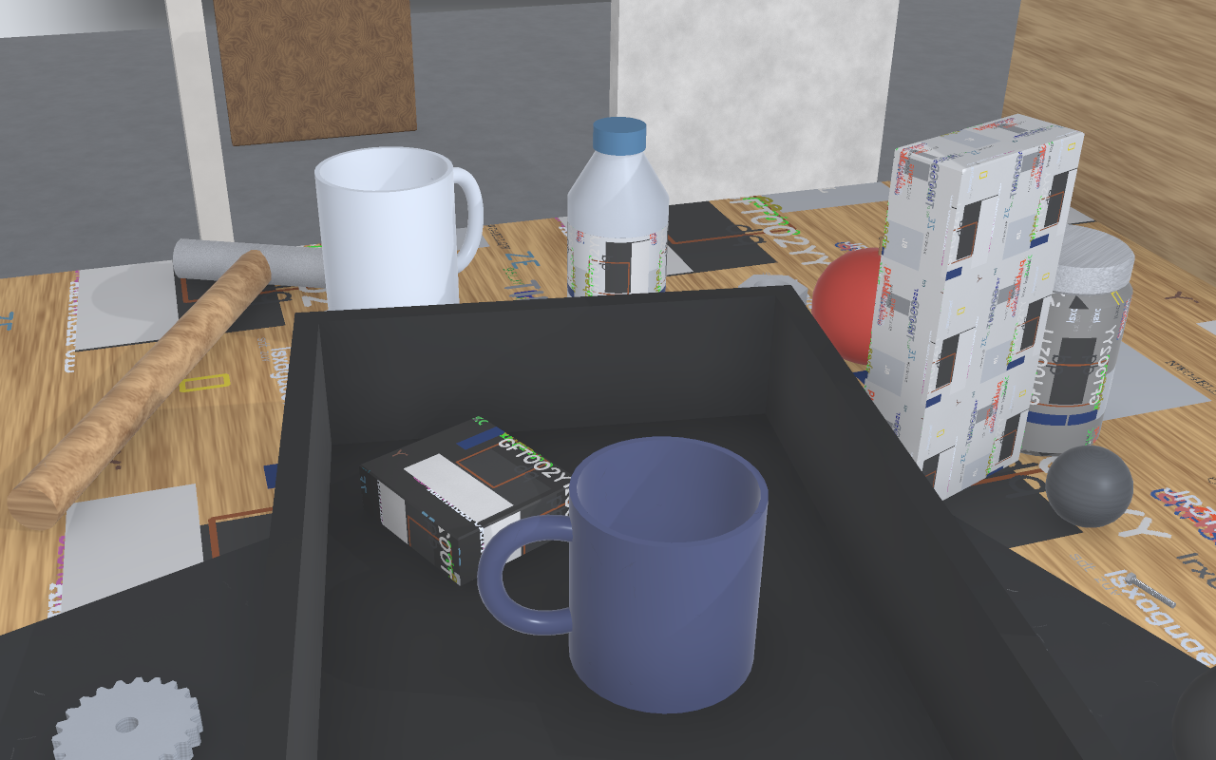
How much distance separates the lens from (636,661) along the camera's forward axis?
486mm

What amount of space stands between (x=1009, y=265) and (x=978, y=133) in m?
0.06

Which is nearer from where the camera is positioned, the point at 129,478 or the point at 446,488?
the point at 446,488

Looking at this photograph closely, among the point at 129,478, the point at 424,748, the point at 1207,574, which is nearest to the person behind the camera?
the point at 424,748

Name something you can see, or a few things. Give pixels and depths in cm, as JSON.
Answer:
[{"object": "bottle", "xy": [617, 217], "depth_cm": 70.7}]

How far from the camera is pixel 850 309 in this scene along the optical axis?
2.377ft

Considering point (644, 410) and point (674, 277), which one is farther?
point (674, 277)

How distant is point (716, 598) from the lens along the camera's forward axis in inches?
18.68

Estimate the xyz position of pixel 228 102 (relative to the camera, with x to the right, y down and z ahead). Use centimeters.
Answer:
(-100.8, -73.8, 336.9)

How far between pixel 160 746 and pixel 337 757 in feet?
0.21

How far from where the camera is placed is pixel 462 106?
12.413 feet

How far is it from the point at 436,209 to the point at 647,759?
372 mm

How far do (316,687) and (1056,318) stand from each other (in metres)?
0.39

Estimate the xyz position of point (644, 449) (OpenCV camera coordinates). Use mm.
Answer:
(15, 29, 524)

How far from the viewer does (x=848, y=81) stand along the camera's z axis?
201.1 centimetres

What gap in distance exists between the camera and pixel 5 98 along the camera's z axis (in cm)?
378.7

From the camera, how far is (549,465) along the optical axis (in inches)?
23.79

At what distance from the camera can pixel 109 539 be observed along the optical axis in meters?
0.60
